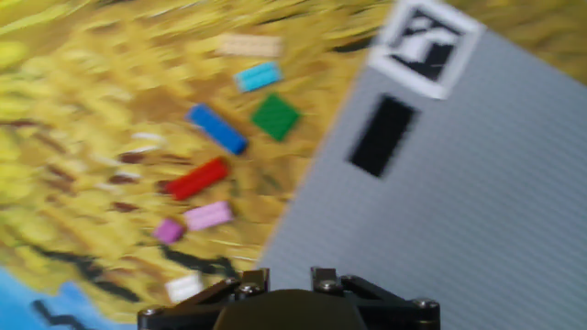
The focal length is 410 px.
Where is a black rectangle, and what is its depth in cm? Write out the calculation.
Pixel: (383, 131)
Edges: (363, 168), (400, 102)
Size in the image = sqrt((400 - 363)^2 + (168 - 102)^2) = 76 px
Actual size: about 6.2 cm
Depth = focal length * actual size / size in the image = 410 * 6.2 / 76 = 33.4 cm
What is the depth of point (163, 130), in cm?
33.8
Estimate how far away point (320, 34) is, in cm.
33.7
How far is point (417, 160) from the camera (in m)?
0.340
